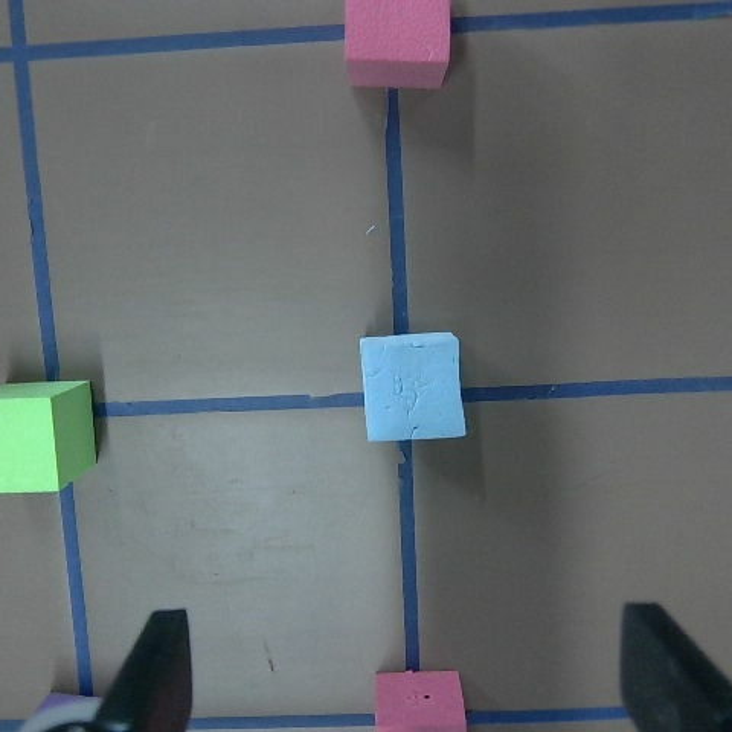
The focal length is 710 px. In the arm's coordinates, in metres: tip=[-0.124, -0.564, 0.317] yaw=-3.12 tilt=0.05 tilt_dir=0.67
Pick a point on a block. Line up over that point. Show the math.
Block: at (25, 433)
Where the gripper would land: (385, 402)
Offset right in the image ~ -0.221 m
Offset up in the image ~ -0.017 m
Image right, in the arm's axes = (cos(yaw), sin(yaw)) = (cos(-3.12), sin(-3.12)) = (-1.000, -0.022)
Image up, in the arm's axes = (-sin(yaw), cos(yaw)) = (0.022, -1.000)
Move = offset right * image right + offset up * image up = -0.221 * (-1.000, -0.022) + (-0.017) * (0.022, -1.000) = (0.221, 0.022) m
Goal = tip + move = (-0.124, -0.564) + (0.221, 0.022) = (0.097, -0.542) m
Length of the move = sqrt(0.221**2 + 0.022**2) = 0.222 m
Already lined up (within 0.02 m)? 0.222 >= 0.02, so no
